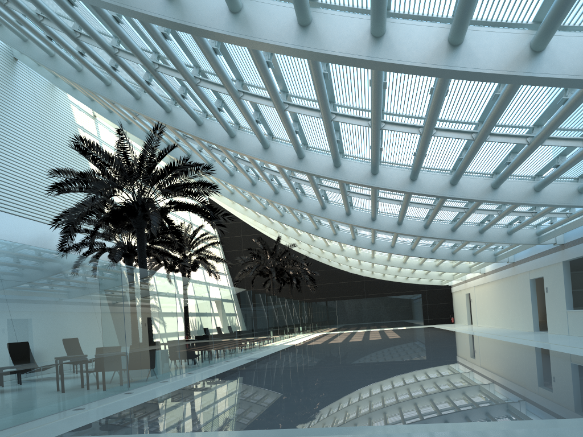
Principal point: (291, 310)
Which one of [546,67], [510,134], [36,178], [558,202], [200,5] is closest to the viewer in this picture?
[546,67]

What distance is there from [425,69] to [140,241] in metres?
9.70

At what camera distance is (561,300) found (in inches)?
706

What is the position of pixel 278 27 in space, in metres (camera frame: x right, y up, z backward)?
(-0.17, 3.67, -6.44)

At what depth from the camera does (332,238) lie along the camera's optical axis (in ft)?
80.9

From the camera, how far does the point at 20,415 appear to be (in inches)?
280

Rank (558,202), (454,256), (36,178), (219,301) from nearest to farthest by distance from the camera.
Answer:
(558,202) → (219,301) → (36,178) → (454,256)

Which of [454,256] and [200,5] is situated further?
[454,256]

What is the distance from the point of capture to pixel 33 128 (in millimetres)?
20571

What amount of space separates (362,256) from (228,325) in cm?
1480

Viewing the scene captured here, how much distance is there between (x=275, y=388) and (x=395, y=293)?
34505 millimetres

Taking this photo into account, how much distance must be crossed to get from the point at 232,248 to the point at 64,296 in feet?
121

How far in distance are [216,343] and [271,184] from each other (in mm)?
6000

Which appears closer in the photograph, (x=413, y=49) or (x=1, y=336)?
(x=413, y=49)

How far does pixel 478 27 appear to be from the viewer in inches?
238

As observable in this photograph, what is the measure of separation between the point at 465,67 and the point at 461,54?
16 cm

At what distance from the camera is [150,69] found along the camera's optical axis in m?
10.1

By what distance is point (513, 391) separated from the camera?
7.24 metres

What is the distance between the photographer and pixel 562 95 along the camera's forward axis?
772cm

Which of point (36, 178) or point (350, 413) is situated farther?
point (36, 178)

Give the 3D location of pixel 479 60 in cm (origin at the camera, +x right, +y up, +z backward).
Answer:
(229, 305, -604)

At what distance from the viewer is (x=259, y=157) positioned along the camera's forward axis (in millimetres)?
12787

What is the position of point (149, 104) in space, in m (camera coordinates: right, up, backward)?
(-3.80, 5.51, -13.28)
